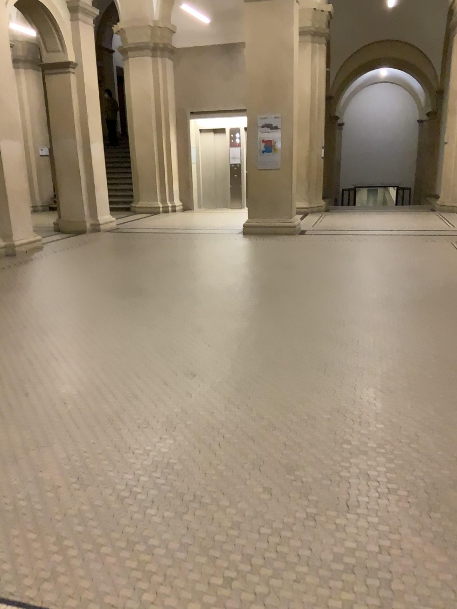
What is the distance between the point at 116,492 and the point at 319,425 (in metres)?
1.10

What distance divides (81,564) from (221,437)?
38.0 inches

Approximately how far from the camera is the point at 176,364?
3.54 meters

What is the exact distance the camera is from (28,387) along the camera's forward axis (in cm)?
322

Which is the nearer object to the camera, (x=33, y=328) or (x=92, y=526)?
(x=92, y=526)

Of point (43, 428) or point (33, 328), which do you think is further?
point (33, 328)

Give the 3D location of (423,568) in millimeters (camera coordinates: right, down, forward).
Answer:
(679, 938, 1754)

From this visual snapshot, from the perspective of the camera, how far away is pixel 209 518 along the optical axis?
6.63 ft

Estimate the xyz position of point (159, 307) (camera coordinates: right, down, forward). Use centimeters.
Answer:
(-65, 9, 485)

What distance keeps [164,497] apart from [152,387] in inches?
42.8

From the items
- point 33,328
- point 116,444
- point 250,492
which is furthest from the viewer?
point 33,328

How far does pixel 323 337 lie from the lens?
3.96 metres

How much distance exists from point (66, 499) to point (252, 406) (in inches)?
45.1

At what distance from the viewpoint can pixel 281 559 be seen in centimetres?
181

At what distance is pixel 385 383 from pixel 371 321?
1.19 m

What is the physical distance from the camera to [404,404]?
2.90 meters

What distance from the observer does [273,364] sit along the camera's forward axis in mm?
3504

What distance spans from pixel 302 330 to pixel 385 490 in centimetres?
204

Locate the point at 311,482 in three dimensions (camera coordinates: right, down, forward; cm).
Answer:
(37, 81, 222)

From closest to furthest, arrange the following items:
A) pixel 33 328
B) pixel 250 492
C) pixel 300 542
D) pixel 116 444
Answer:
pixel 300 542 → pixel 250 492 → pixel 116 444 → pixel 33 328

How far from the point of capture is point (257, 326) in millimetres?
4266

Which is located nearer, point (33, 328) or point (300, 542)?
point (300, 542)

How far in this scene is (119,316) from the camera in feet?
15.1
